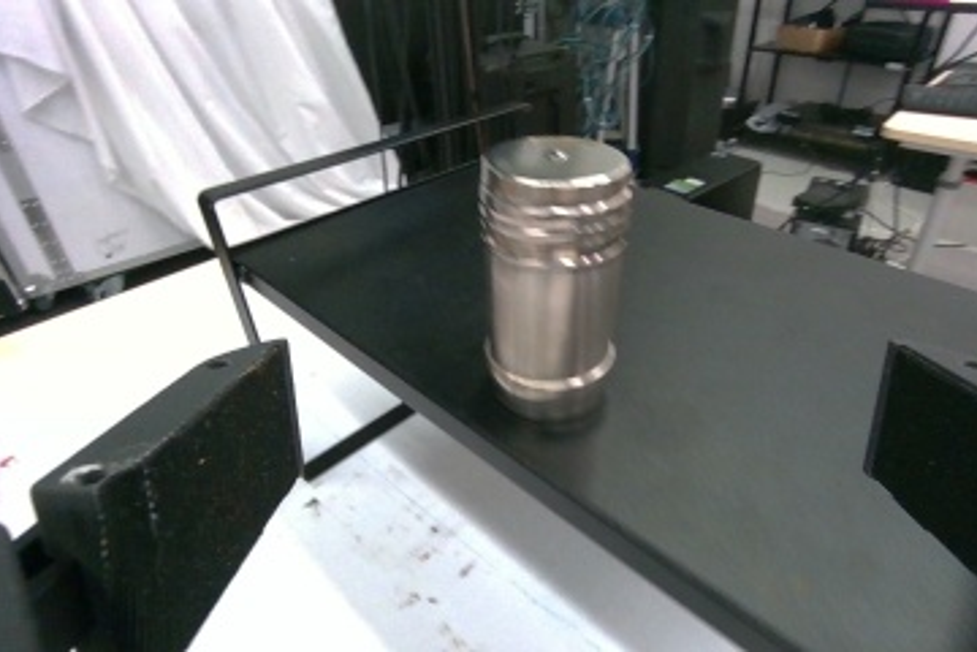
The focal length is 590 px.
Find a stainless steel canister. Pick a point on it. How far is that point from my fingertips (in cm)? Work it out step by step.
Where the fingertips would meet: pixel (572, 359), depth ~ 11.2 cm
Stainless steel canister: pixel (557, 177), depth ~ 14.6 cm
Forward = object depth - fingertip depth = 14.6 - 11.2 = 3.4 cm
Right of the fingertips ~ -0.1 cm
Down from the fingertips ~ -4.3 cm
Straight-line distance = sqrt(forward**2 + right**2 + down**2) = sqrt(3.4**2 + (-0.1)**2 + (-4.3)**2) = 5.5 cm
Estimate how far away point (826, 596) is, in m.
0.14
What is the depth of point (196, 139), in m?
1.59
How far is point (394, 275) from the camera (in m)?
0.27
